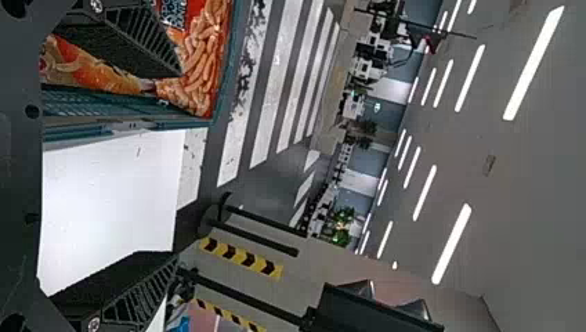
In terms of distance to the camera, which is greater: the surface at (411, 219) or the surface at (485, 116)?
My answer is the surface at (411, 219).
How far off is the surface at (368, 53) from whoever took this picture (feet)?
That's 28.3 feet.
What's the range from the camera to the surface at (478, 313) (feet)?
It's roughly 8.8 feet from the lens.
